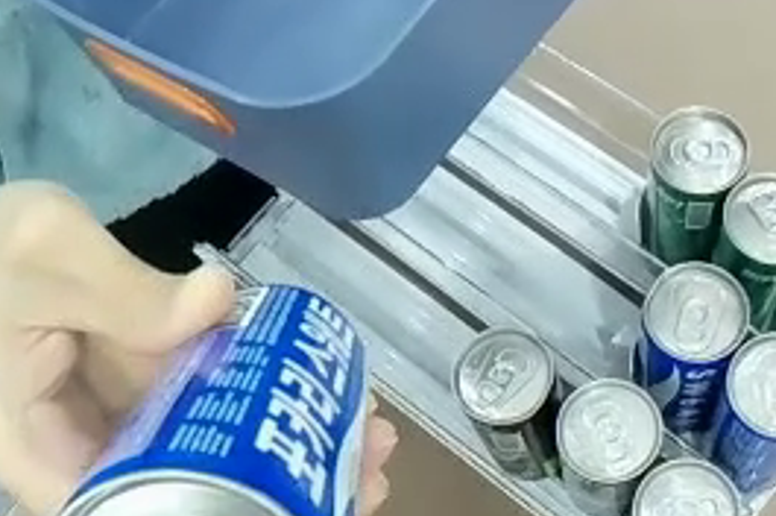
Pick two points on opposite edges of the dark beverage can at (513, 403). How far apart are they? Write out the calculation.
Physical size ≈ 4.8 cm
Edge pixels: (461, 403), (557, 403)
Size in the image = 557 - 461 = 96 px
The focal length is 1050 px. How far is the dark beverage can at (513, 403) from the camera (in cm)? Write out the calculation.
Depth = focal length × physical size / size in the image = 1050 × 4.8 / 96 = 52.5 cm
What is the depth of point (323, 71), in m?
0.466
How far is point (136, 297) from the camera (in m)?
0.290
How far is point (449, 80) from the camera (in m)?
0.399
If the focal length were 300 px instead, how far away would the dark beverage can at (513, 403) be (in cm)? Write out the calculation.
Depth = focal length × physical size / size in the image = 300 × 4.8 / 96 = 15.0 cm
